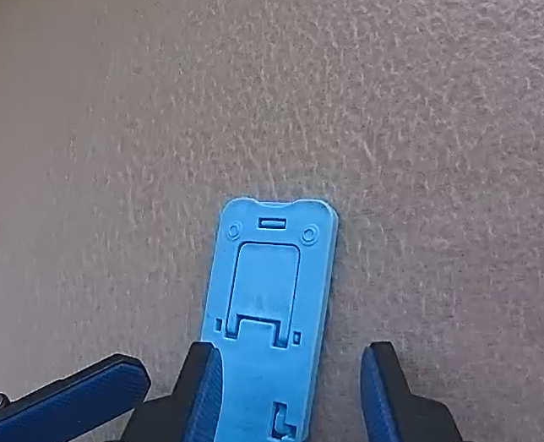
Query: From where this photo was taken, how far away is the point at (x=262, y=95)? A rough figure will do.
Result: 6 inches
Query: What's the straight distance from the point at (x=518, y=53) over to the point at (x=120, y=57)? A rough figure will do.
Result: 6 inches
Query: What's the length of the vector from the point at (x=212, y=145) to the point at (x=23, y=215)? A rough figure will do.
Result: 4 inches
